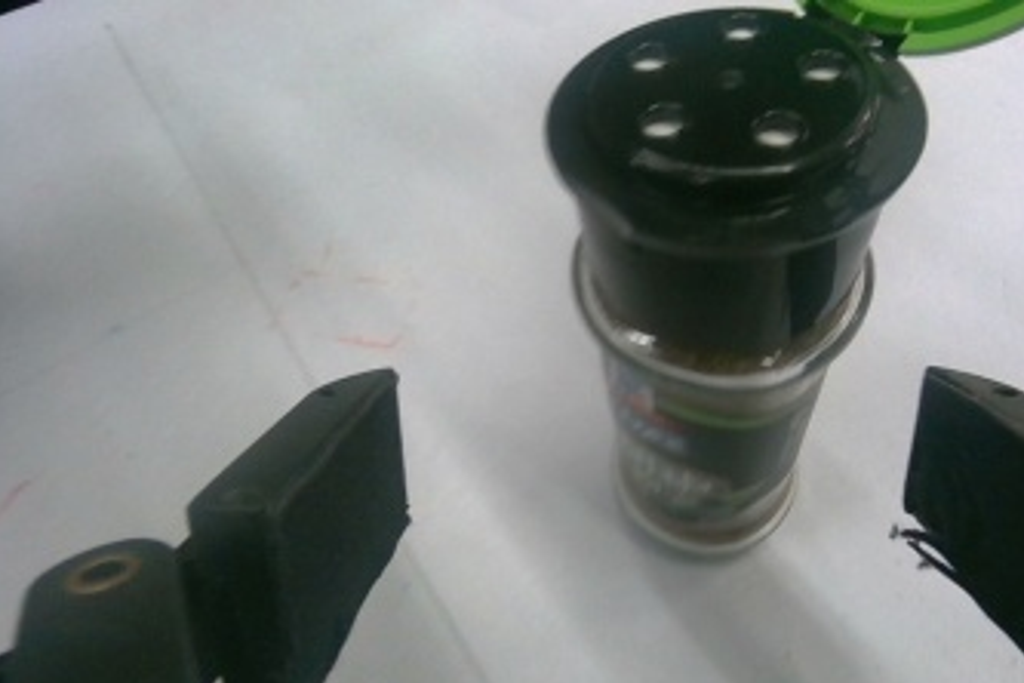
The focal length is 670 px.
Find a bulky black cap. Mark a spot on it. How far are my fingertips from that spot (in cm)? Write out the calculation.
Where the fingertips would meet: at (648, 407), depth ≈ 11.2 cm
Bulky black cap: at (739, 115), depth ≈ 7.0 cm
Ahead = object depth − fingertip depth = 7.0 − 11.2 = -4.2 cm
Right of the fingertips ≈ 0.6 cm
Down from the fingertips ≈ -3.3 cm
Straight-line distance = √(ahead² + right² + down²) = √((-4.2)² + 0.6² + (-3.3)²) = 5.4 cm
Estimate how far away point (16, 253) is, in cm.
22.9
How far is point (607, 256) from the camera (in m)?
0.081
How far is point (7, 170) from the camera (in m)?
0.256
